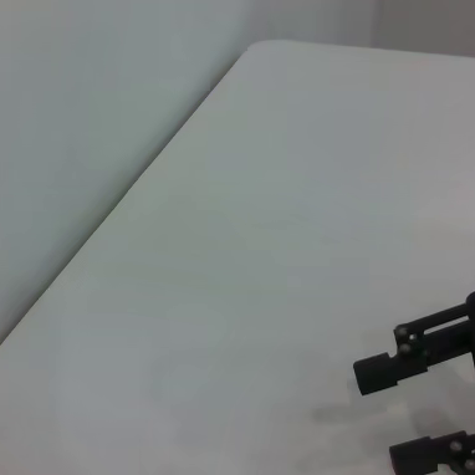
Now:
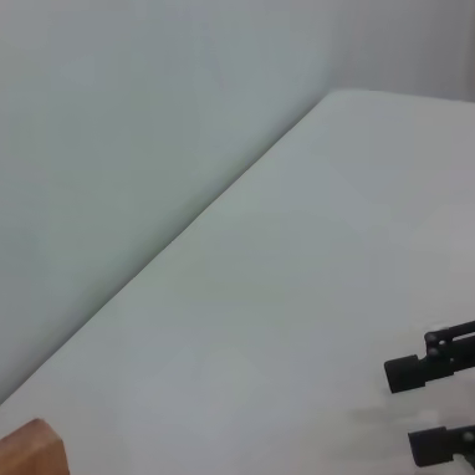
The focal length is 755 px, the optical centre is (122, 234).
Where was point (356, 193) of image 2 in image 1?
[290, 158]
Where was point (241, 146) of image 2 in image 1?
[165, 113]
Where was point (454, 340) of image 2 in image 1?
[426, 333]
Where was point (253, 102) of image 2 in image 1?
[174, 64]
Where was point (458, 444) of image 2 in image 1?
[443, 454]
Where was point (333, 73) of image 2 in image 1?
[252, 26]
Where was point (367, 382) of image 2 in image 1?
[327, 376]
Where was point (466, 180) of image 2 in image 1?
[401, 138]
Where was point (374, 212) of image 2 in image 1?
[311, 178]
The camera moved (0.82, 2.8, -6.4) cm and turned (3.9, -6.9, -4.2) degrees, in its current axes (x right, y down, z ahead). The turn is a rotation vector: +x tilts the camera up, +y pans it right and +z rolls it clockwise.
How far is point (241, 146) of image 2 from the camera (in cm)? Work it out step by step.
Same point in image 1: (165, 113)
Lens distortion: small
Without the rotation = (165, 113) rotated by (-3.9, 6.9, 4.2) degrees = (263, 171)
Disparity in y = 171 - 146 = 25 px
Pixels from centre = 171 - 234 = -63 px
Depth = (focal length * move down - pixels from centre * move ahead) / disparity = (755 * 2.8 - (-63) * (-6.4)) / 25 = (2114 - 403.2) / 25 = 1710.8 / 25 = 68.4 cm
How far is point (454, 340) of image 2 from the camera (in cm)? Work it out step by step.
Same point in image 1: (426, 333)
Lens distortion: small
Without the rotation = (426, 333) rotated by (-3.9, 6.9, 4.2) degrees = (532, 420)
Disparity in y = 420 - 340 = 80 px
Pixels from centre = 420 - 234 = 186 px
Depth = (focal length * move down - pixels from centre * move ahead) / disparity = (755 * 2.8 - 186 * (-6.4)) / 80 = (2114 - (-1190.4)) / 80 = 3304.4 / 80 = 41.3 cm
